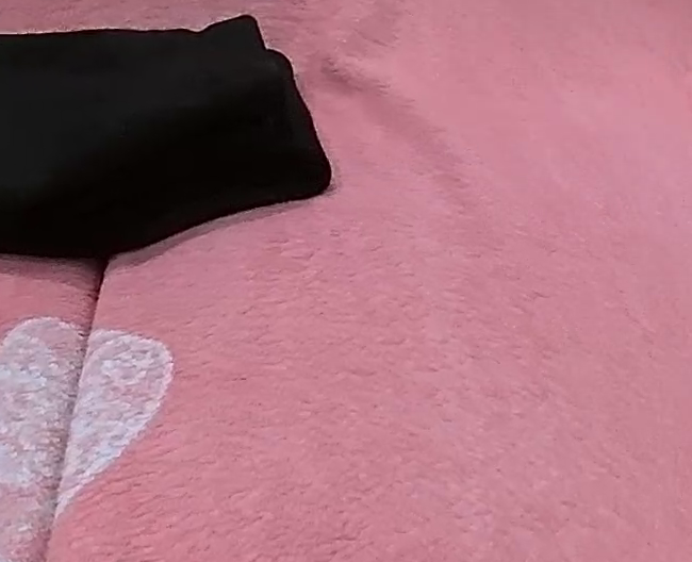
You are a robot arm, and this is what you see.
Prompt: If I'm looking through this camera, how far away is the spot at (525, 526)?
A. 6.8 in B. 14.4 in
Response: A. 6.8 in

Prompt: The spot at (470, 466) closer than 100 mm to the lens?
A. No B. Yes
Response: A. No

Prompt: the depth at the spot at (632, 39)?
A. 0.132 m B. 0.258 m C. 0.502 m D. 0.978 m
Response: C. 0.502 m

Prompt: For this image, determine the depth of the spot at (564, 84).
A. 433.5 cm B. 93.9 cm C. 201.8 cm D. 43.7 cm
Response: D. 43.7 cm

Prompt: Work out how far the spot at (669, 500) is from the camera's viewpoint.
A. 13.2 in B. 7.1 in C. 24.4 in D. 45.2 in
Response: B. 7.1 in

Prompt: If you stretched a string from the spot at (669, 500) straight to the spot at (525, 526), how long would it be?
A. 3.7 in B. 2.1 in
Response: B. 2.1 in

